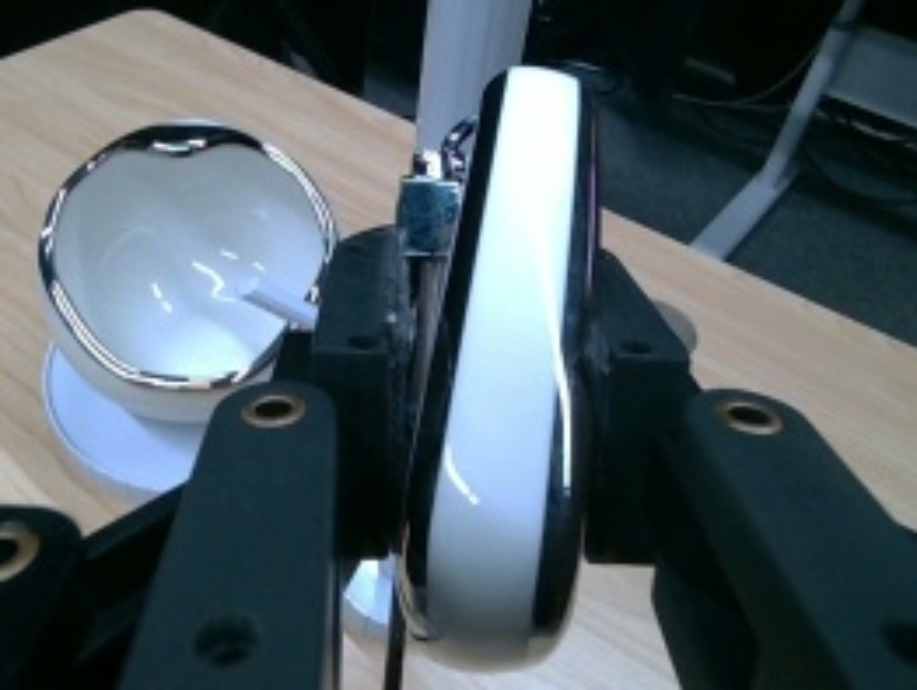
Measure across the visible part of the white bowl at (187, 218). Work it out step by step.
Actual span ≈ 12.5 cm
Opposite edges: (94, 384), (254, 137)
Span in the image = √((254 - 94)² + (384 - 137)²) = 294 px
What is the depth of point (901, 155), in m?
1.761
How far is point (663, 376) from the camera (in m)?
0.076
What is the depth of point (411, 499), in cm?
7.4
